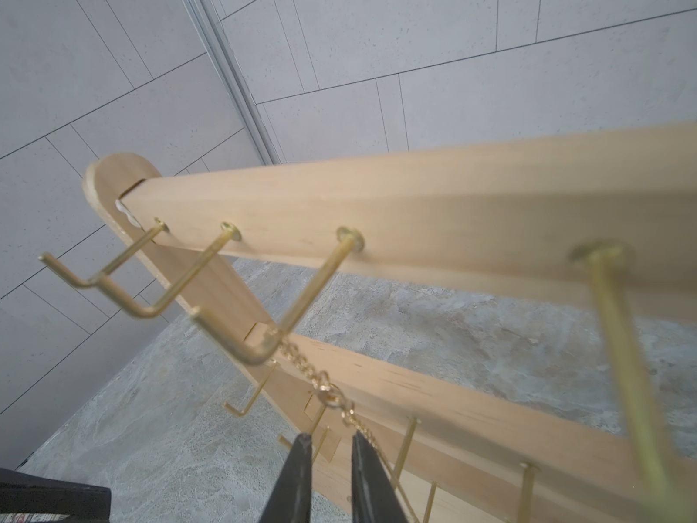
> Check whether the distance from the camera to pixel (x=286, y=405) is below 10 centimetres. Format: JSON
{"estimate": false}
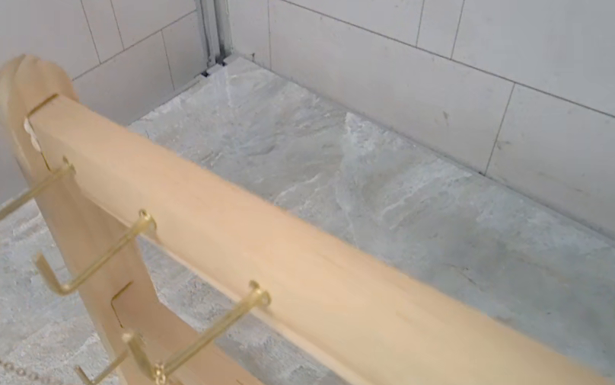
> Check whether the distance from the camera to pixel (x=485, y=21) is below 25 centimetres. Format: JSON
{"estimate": false}
